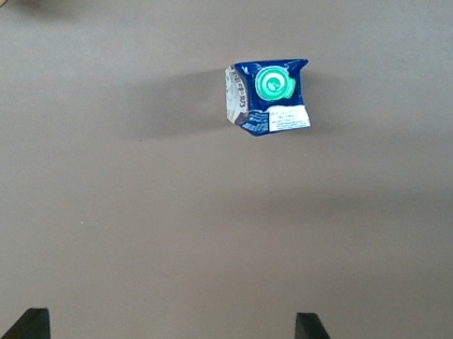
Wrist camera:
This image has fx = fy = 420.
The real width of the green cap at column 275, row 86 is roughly 1.5 inches.
